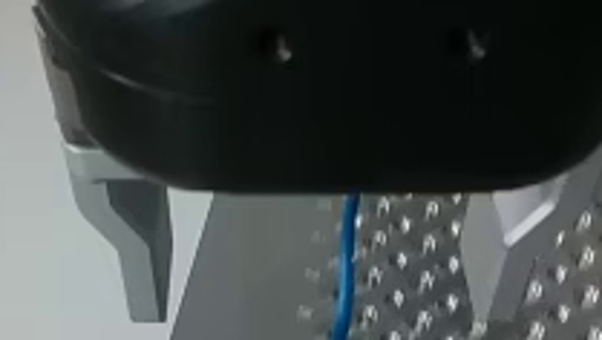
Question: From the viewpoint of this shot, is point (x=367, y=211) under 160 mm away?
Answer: Nope

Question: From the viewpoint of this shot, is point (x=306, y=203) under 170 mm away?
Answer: Nope

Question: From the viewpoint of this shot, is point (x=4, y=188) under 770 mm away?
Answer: Nope

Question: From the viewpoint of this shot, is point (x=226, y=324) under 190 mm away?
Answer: Nope

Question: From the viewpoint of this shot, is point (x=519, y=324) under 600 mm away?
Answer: Yep

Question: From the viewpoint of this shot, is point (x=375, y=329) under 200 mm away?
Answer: Nope

